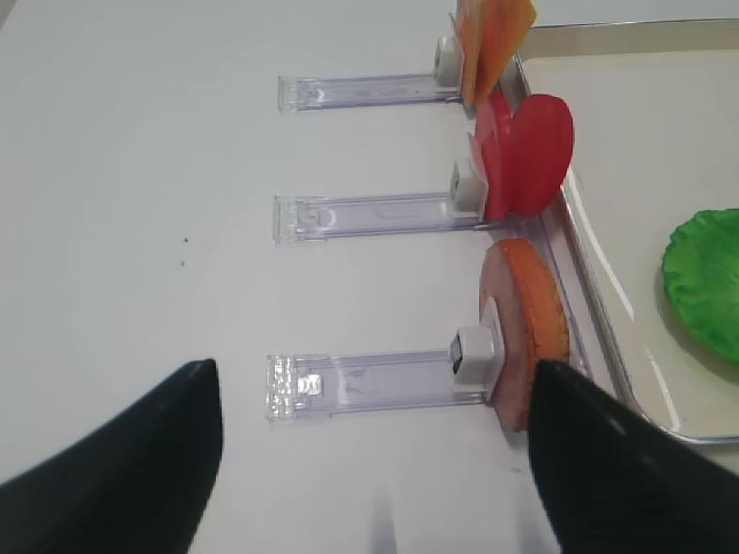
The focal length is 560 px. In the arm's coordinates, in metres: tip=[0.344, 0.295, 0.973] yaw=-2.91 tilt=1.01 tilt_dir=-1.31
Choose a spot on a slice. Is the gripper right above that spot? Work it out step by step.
Slice: at (516, 277)
Going straight down, the gripper lands at: (393, 547)
Offset right in the picture ≈ 0.062 m
Offset up in the picture ≈ 0.095 m
Picture right, in the arm's axes = (cos(yaw), sin(yaw)) = (cos(-2.91), sin(-2.91)) = (-0.973, -0.230)
Picture up, in the arm's axes = (-sin(yaw), cos(yaw)) = (0.230, -0.973)
Move = offset right × picture right + offset up × picture up = 0.062 × (-0.973, -0.230) + 0.095 × (0.230, -0.973) = (-0.038, -0.107) m
Target = tip + move = (0.344, 0.295) + (-0.038, -0.107) = (0.306, 0.188) m
Distance to move = √((-0.038)² + (-0.107)²) = 0.114 m
Lined up (within 0.02 m)? 0.114 ≥ 0.02, so no
